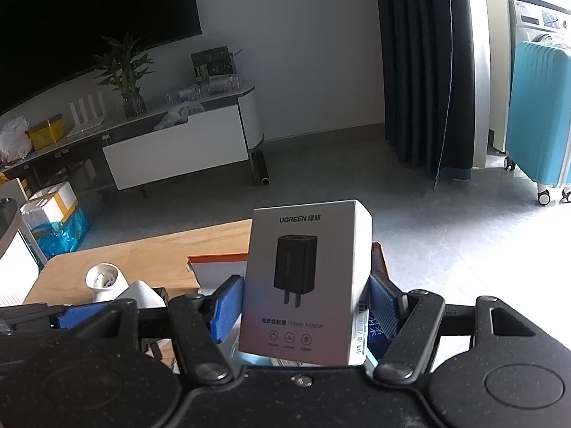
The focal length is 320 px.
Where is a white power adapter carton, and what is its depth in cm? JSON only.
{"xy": [305, 283], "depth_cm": 11.8}
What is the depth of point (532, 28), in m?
1.057
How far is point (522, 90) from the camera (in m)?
1.047
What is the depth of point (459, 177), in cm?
121.1
